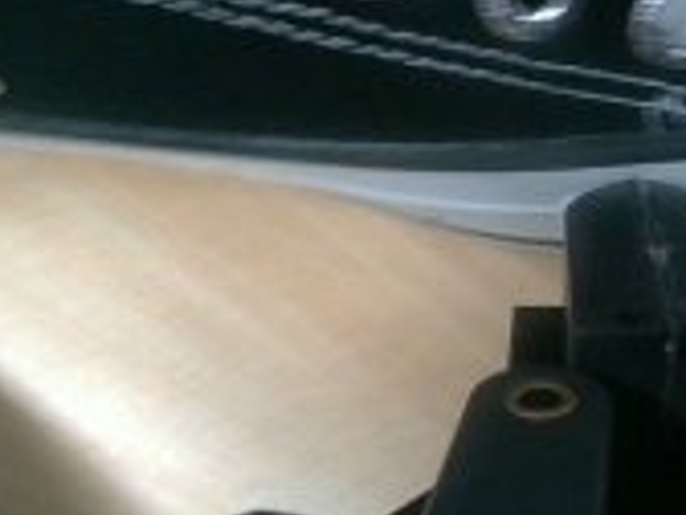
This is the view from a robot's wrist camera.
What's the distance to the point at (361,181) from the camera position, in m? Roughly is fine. The camera is 0.13 metres from the point at (361,181).
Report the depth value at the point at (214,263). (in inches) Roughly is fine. Around 5 inches.
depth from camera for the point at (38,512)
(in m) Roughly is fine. Somewhere near 0.13 metres.
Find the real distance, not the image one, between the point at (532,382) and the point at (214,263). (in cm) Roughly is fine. roughly 7 centimetres
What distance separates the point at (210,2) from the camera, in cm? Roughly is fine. Around 11 centimetres.
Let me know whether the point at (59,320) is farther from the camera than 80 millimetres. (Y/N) Y.
